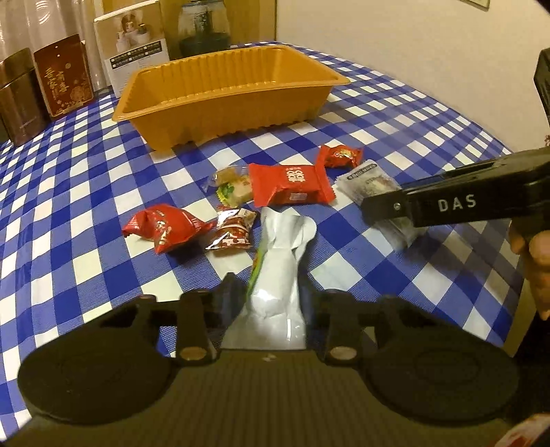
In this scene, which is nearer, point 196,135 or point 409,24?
point 196,135

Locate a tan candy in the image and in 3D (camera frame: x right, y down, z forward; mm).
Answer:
(233,185), at (-31, -28, 225)

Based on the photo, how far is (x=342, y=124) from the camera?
0.318m

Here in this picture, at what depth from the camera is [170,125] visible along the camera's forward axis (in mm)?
252

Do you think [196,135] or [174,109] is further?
[196,135]

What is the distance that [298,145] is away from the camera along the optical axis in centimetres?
28.0

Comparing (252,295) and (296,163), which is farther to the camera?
(296,163)

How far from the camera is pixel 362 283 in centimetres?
16.9

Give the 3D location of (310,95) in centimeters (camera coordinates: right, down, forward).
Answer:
(4.9, -14.5, 27.7)

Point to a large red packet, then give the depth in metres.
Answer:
(288,185), 0.199 metres

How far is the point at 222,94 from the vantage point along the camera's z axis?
0.232 metres

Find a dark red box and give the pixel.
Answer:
(65, 79)

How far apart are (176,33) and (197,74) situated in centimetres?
29.2

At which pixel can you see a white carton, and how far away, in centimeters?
[137, 47], 37.9 centimeters

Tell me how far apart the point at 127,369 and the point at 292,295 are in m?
0.102

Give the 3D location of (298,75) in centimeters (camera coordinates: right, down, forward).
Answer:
(4.6, -22.1, 35.6)

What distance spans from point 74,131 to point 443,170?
57.2cm

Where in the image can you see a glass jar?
(203, 27)

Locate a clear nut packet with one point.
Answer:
(364, 182)

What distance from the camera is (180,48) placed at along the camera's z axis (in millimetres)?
500

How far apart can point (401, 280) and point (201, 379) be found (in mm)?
165

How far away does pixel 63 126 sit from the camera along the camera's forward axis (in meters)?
0.359

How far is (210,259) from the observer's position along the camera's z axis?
0.184 m
